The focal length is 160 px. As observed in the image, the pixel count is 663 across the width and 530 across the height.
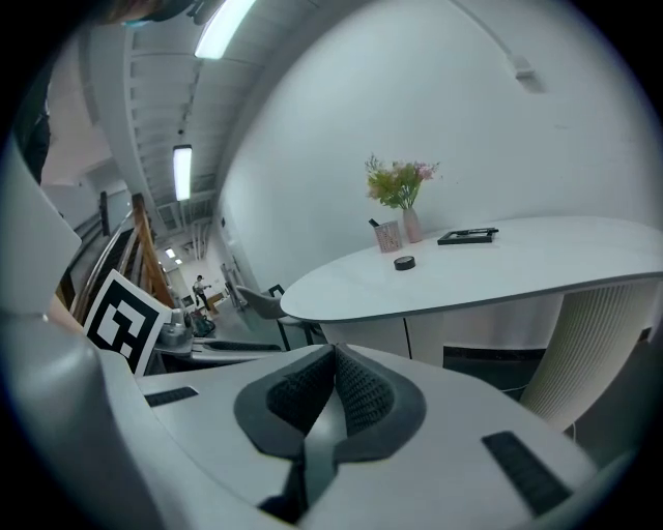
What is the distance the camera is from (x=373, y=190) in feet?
1.92

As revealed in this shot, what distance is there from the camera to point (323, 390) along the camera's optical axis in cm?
9.0

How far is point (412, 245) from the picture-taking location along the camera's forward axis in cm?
54.0

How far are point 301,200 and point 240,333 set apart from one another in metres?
2.26

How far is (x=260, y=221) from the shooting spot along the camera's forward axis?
5.386 ft

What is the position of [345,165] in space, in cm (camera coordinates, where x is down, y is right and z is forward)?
(-57.5, 6.4, 80.7)

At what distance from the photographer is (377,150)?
2.200ft

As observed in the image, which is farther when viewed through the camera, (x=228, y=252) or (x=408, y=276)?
(x=228, y=252)

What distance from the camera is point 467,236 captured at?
1.217ft

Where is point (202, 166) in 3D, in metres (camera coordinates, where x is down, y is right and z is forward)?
(-1.655, -2.188, 1.888)

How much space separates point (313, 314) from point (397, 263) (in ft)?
0.75

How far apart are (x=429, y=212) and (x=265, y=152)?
144.6 cm

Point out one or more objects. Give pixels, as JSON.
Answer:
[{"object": "pale ribbed column", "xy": [595, 341]}]

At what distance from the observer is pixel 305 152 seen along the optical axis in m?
0.94

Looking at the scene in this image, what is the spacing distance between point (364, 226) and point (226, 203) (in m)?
2.56

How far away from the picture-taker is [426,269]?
31.6 cm

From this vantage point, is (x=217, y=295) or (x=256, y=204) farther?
(x=217, y=295)
